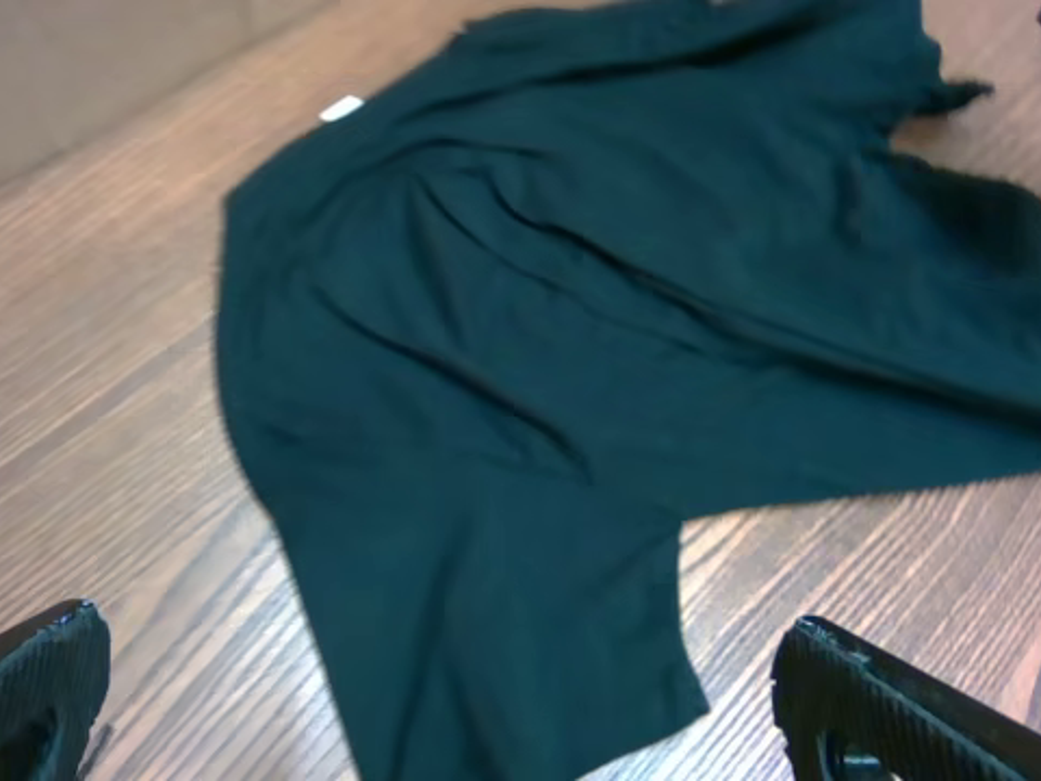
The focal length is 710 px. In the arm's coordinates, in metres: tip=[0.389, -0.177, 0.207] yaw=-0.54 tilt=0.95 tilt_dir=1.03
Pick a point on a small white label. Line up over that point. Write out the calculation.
Small white label: at (350, 100)
Going straight down, the gripper lands at: (445, 724)
Gap right in the image ≈ -0.062 m
Gap up in the image ≈ 0.358 m
Image right, in the arm's axes = (cos(yaw), sin(yaw)) = (cos(-0.54), sin(-0.54)) = (0.858, -0.514)
Image up, in the arm's axes = (-sin(yaw), cos(yaw)) = (0.514, 0.858)
Move = gap right × image right + gap up × image up = -0.062 × (0.858, -0.514) + 0.358 × (0.514, 0.858) = (0.131, 0.339) m
New position = tip + move = (0.389, -0.177) + (0.131, 0.339) = (0.520, 0.162) m
Length of the move = √(0.131² + 0.339²) = 0.363 m
Lined up before the move (within 0.02 m)? 0.363 ≥ 0.02, so no
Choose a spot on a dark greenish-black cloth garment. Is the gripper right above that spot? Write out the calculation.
Dark greenish-black cloth garment: at (621, 311)
Going straight down, the gripper lands at: (445, 724)
Gap right in the image ≈ 0.093 m
Gap up in the image ≈ 0.198 m
Image right, in the arm's axes = (cos(yaw), sin(yaw)) = (cos(-0.54), sin(-0.54)) = (0.858, -0.514)
Image up, in the arm's axes = (-sin(yaw), cos(yaw)) = (0.514, 0.858)
Move = gap right × image right + gap up × image up = 0.093 × (0.858, -0.514) + 0.198 × (0.514, 0.858) = (0.182, 0.122) m
New position = tip + move = (0.389, -0.177) + (0.182, 0.122) = (0.571, -0.055) m
Length of the move = √(0.182² + 0.122²) = 0.219 m
Lined up (within 0.02 m)? 0.219 ≥ 0.02, so no
